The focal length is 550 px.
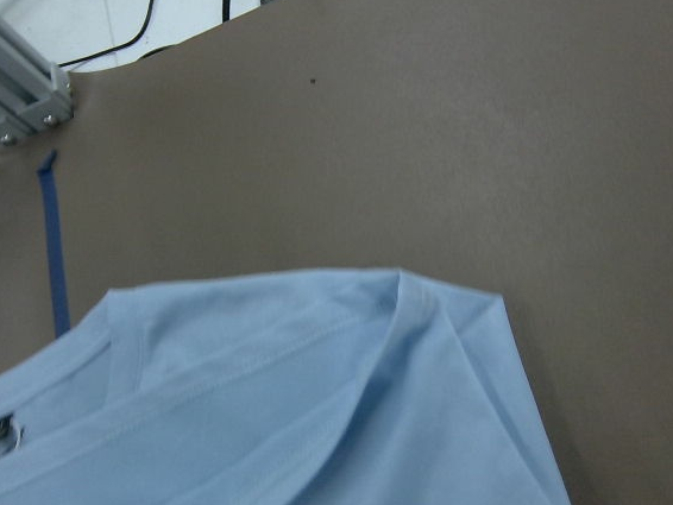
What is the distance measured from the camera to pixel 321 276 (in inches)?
11.34

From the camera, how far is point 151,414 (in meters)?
0.284

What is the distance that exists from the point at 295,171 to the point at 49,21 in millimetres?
444

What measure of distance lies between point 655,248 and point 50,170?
1.176 feet

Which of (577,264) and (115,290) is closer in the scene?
(577,264)

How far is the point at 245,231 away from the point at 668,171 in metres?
0.219

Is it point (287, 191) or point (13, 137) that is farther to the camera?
point (13, 137)

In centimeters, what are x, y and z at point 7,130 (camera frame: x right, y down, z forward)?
(-21.6, -8.1, 36.1)

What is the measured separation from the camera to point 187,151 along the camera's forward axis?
13.49 inches

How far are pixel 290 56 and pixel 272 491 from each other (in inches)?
10.03

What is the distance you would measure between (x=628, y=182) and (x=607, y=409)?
0.110 meters

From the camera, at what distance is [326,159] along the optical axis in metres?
0.316

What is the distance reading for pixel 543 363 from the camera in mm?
247

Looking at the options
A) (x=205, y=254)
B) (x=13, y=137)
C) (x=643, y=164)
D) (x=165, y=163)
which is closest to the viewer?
(x=643, y=164)

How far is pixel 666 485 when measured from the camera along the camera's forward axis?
0.718 ft

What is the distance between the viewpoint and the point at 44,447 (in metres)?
0.292

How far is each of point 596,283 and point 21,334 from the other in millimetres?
314

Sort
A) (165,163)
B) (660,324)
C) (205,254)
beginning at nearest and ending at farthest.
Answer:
(660,324) < (205,254) < (165,163)

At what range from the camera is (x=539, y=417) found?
0.237 m

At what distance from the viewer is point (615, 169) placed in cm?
27.2

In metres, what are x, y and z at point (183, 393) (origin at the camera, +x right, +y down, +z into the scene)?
(-0.079, 0.073, 0.283)

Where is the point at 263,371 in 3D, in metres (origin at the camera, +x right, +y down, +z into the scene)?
(-0.037, 0.060, 0.278)

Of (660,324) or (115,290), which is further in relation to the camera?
(115,290)
